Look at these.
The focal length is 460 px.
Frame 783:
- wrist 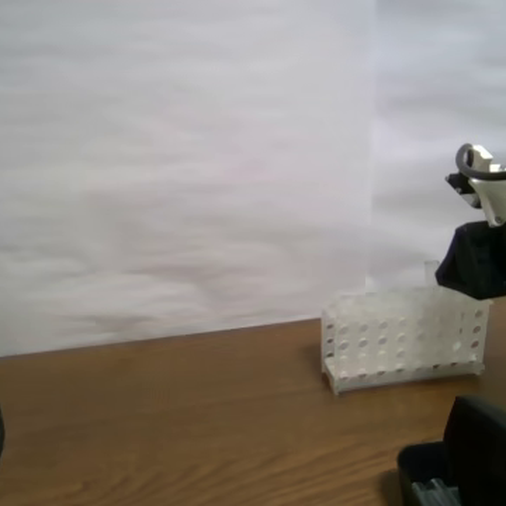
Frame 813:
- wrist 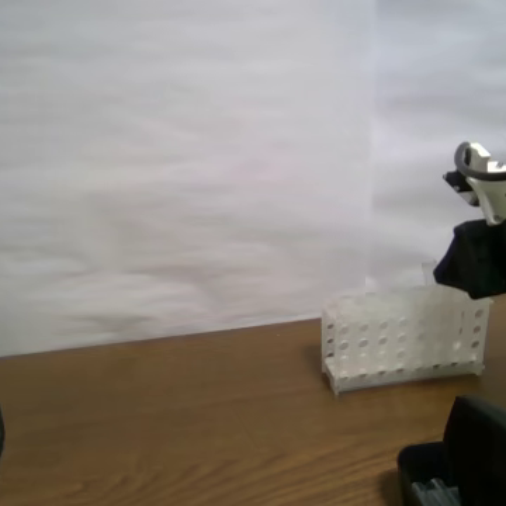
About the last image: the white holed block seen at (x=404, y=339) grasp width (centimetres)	11
